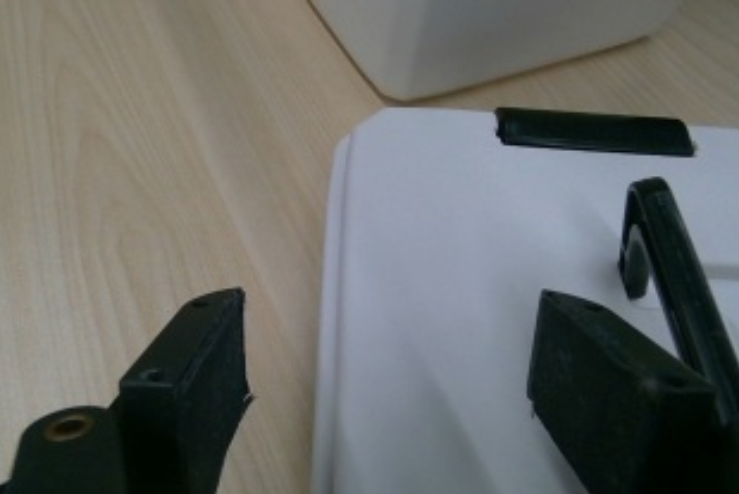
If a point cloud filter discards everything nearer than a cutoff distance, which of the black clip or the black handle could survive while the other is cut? the black clip
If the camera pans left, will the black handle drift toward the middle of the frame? no
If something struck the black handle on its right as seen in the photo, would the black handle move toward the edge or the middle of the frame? the middle
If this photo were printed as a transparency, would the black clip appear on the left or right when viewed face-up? right
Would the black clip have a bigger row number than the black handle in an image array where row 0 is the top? no
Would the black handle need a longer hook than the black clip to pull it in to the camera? no
